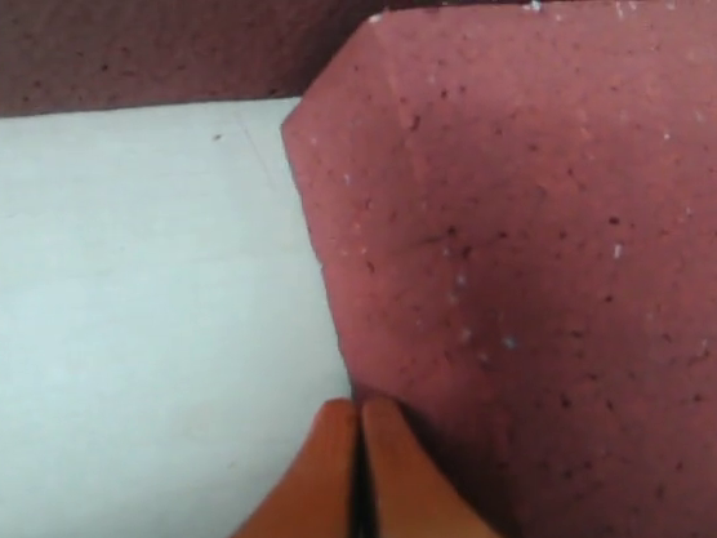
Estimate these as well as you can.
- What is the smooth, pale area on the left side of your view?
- A pale, flat surface, like a tabletop.
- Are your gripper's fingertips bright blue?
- No, they're orange.
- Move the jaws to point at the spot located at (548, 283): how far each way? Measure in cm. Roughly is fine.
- right 3 cm, then up 3 cm
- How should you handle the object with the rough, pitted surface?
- Grip it firmly and move it slowly, so its rough surface doesn't slip or scrape what's under it.
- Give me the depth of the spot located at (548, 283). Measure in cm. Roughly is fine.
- approximately 10 cm
